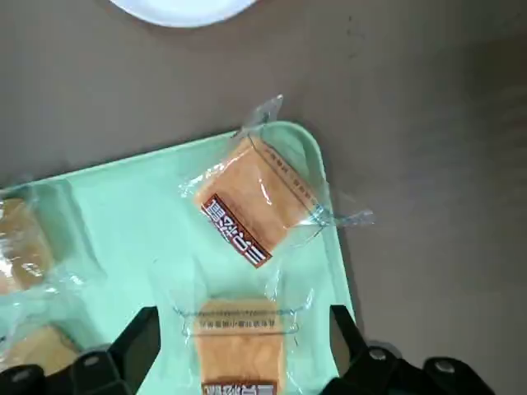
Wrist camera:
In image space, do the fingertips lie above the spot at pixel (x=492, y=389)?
yes
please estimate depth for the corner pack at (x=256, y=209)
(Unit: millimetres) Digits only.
233
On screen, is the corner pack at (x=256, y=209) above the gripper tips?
yes
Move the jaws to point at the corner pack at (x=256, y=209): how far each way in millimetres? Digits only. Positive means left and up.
[-2, 38]
